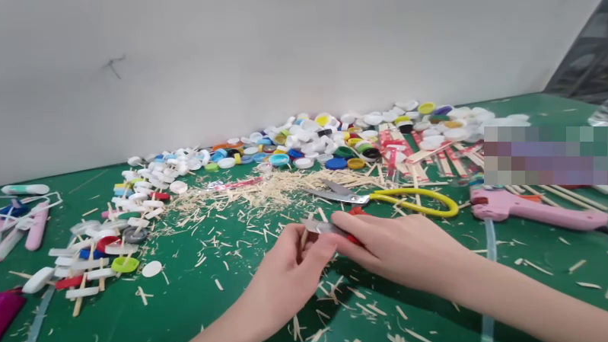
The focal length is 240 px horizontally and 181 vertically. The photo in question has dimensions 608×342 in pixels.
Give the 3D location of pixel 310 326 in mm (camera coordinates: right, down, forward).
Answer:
(6, 197, 214)

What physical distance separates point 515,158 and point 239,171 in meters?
0.58

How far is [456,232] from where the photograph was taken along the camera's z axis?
1.036 feet

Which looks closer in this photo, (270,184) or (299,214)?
(299,214)

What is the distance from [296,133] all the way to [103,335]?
1.657 feet

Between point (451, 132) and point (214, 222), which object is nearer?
point (214, 222)

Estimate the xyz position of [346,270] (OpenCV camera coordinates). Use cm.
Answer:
(4.6, 15.0, 26.7)

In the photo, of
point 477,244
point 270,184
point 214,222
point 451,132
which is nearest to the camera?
point 477,244

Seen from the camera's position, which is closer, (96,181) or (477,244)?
(477,244)

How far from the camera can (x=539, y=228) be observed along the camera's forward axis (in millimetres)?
316

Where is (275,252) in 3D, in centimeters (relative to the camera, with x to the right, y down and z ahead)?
(-2.8, 10.3, 21.5)

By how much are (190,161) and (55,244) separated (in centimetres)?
31.1

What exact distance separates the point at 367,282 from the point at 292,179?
9.65 inches

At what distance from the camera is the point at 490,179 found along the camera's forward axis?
23.99 inches

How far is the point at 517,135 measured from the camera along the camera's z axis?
0.59 meters

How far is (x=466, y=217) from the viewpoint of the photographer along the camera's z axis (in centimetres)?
33.7

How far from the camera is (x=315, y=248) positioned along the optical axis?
0.20 meters

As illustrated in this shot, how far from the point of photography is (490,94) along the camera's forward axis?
66.3 cm

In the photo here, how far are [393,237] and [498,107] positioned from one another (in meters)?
0.62

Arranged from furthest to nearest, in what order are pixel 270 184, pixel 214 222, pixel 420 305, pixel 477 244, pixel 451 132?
1. pixel 451 132
2. pixel 270 184
3. pixel 214 222
4. pixel 477 244
5. pixel 420 305

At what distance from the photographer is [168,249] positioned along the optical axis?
0.31 m

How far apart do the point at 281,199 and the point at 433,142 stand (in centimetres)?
31.7

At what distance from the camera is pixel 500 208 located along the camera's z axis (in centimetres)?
32.0
